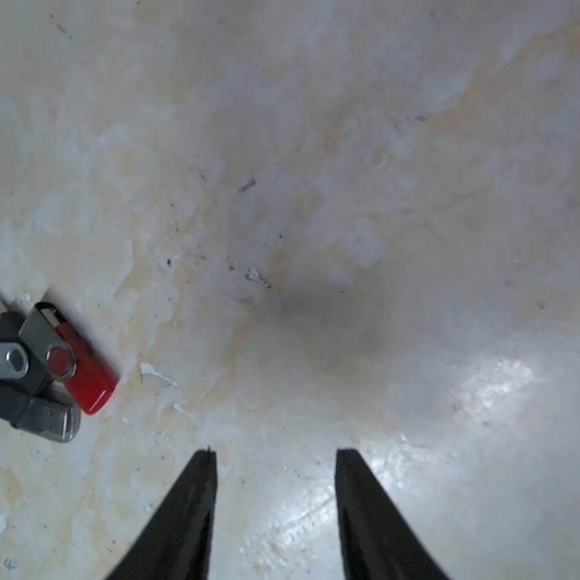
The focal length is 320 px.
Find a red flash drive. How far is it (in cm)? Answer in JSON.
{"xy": [49, 335], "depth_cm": 15.2}
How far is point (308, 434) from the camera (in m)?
0.131
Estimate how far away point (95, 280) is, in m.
0.154
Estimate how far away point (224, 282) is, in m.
0.136
